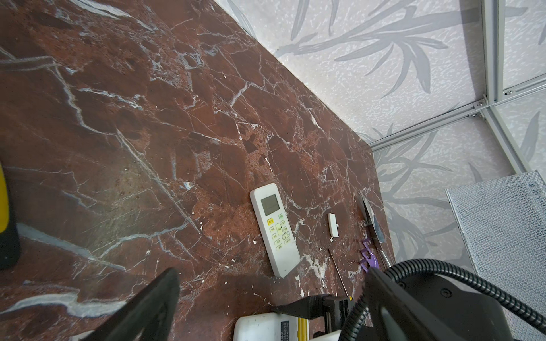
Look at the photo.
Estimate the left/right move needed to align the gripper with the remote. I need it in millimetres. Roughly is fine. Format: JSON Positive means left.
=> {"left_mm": -15}
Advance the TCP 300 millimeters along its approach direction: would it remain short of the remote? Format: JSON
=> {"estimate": false}
